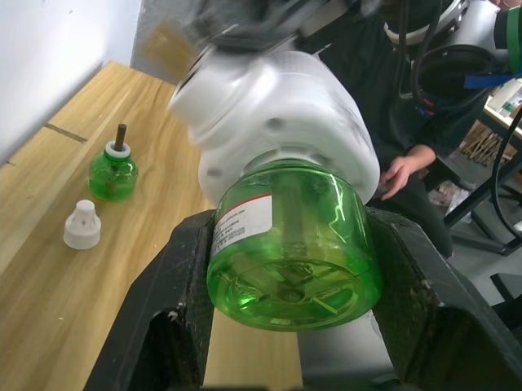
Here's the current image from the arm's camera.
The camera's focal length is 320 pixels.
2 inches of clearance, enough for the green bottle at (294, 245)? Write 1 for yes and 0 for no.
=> 1
